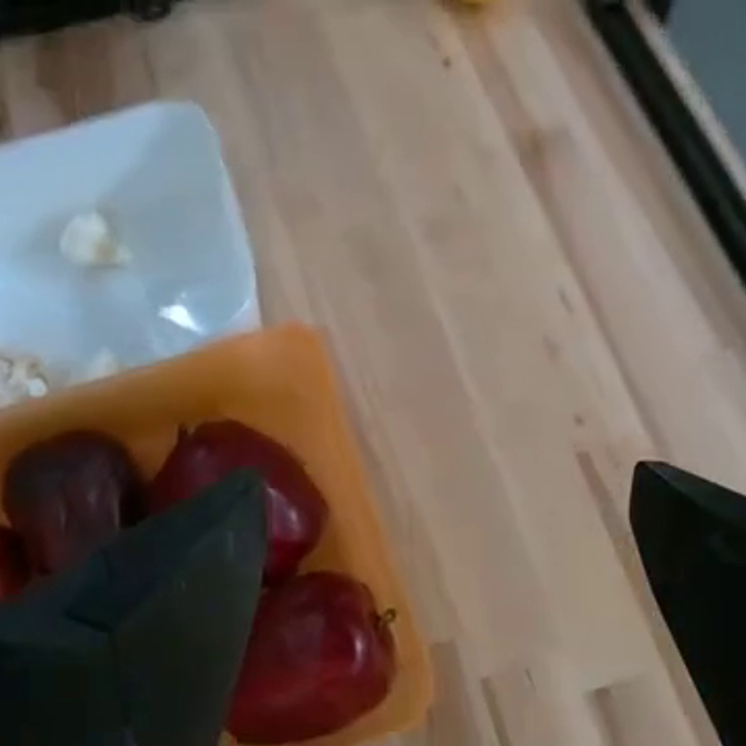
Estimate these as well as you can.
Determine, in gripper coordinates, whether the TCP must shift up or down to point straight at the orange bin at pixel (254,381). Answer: Down
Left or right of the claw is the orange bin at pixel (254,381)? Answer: Left
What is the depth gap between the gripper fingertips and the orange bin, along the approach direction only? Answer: 0.226 m
